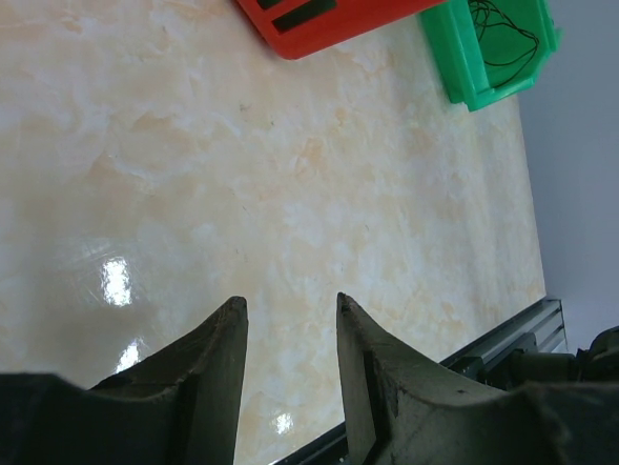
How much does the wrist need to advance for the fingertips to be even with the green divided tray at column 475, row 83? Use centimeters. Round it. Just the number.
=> 32
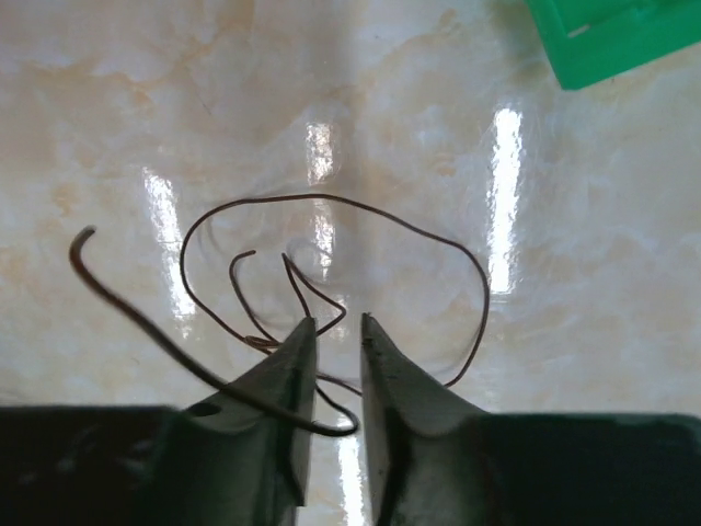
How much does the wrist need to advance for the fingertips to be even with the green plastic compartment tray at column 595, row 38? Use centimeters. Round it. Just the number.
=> 4
